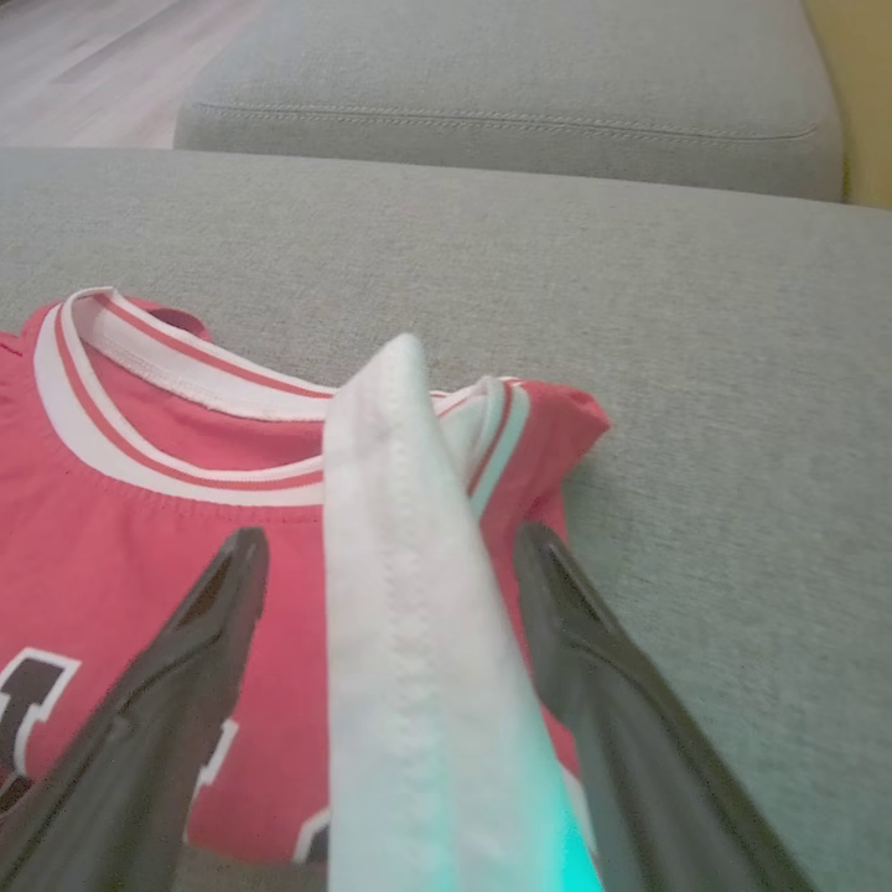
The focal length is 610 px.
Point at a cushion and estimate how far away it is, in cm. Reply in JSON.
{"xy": [663, 91], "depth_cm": 43.1}
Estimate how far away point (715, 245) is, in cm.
25.3
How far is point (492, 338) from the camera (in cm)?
21.8
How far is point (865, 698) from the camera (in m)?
0.138
